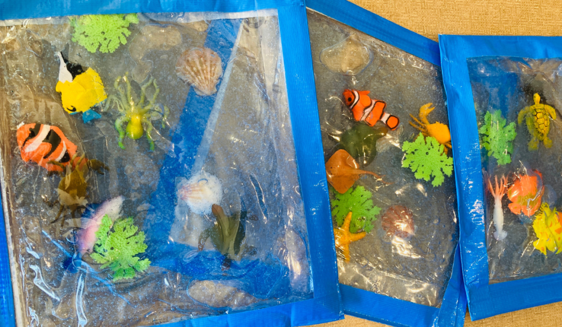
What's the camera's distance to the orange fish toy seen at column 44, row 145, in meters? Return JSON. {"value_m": 0.331}
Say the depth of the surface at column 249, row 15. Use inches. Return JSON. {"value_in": 14.2}
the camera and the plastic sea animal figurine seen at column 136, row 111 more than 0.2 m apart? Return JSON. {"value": true}
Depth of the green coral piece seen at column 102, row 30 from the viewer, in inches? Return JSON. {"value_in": 13.5}
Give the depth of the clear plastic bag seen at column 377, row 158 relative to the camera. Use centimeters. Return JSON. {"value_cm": 38.2}
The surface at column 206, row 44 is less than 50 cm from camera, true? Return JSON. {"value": true}
